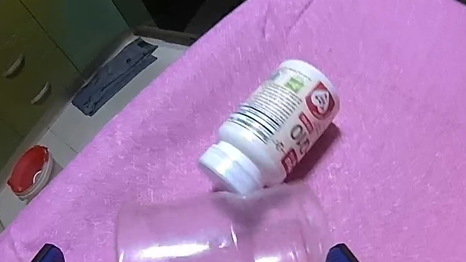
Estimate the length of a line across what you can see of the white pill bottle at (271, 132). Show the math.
Real span ≈ 4.4 cm
Edges: (239, 105), (302, 158)
Span in pixels = √((302 − 239)² + (158 − 105)²) = 82 px
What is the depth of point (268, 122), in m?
0.156
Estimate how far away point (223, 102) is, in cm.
21.7
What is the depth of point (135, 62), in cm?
160.7
